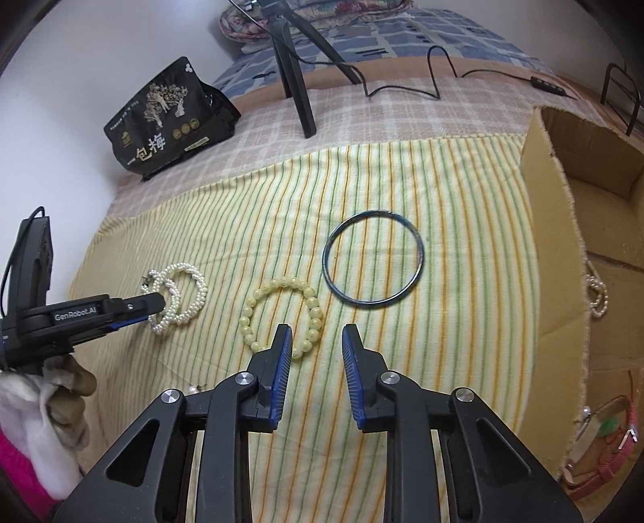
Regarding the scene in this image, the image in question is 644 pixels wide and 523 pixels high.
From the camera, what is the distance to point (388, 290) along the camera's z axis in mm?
150

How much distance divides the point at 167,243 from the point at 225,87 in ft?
1.932

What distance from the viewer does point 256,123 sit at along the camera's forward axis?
0.305m

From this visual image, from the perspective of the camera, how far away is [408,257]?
0.504 ft

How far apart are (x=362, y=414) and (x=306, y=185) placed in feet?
0.611

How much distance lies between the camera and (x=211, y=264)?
210 mm

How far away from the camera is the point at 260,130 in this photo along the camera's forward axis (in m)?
0.292

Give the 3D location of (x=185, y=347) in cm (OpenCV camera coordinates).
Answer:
(-11.2, 6.8, 18.2)

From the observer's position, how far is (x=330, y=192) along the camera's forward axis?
7.74 inches

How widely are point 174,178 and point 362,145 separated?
28.8cm

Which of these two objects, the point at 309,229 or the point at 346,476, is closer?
the point at 346,476

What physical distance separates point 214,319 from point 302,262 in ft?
0.277

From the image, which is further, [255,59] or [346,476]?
[255,59]

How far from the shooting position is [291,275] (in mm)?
178

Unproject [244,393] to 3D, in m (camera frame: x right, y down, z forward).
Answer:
(-0.024, 0.040, 0.070)

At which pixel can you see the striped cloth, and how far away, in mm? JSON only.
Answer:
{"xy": [463, 193], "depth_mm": 157}

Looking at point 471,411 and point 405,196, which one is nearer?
point 471,411

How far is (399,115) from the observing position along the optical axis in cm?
22.0
